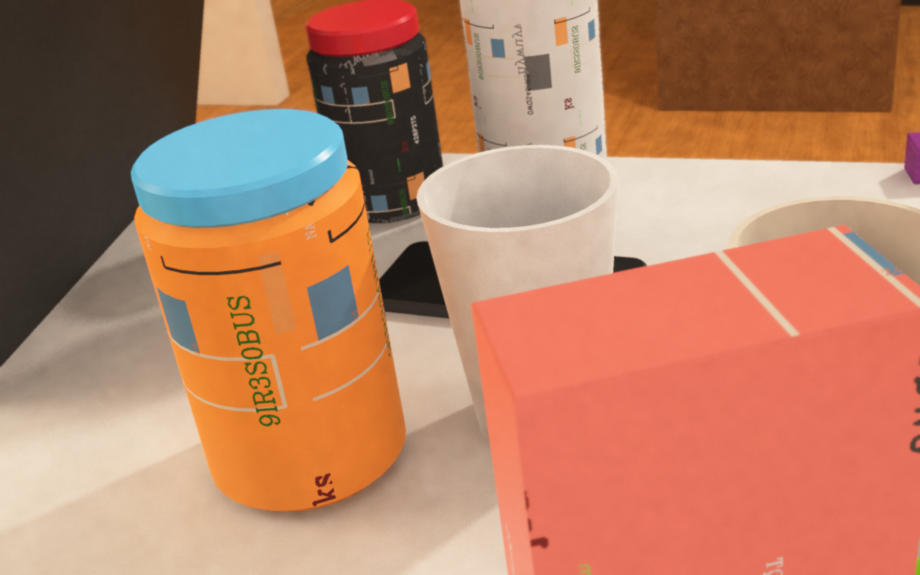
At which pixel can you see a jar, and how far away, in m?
(272, 305), 0.391 m

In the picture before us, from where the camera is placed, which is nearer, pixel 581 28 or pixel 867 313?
pixel 867 313

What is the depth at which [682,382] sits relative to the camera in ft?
0.692

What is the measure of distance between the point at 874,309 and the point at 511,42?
0.388m

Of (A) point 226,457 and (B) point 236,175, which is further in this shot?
(A) point 226,457

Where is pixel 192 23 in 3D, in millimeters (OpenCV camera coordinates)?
(-185, -182, 743)

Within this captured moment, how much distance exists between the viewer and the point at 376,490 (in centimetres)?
45.1

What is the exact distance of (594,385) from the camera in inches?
8.16

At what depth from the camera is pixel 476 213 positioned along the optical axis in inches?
18.27

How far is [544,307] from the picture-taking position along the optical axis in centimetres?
23.3

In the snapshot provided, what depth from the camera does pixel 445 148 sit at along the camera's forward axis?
2736 mm

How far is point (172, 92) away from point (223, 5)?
8.097 ft

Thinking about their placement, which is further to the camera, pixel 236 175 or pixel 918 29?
pixel 918 29

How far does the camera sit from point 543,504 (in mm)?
219

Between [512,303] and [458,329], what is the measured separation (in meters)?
0.205

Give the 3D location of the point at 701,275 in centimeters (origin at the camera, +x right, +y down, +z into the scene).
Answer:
(5.3, -0.3, 23.7)

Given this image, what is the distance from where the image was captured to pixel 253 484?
0.435 m

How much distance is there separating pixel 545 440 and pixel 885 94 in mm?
2608
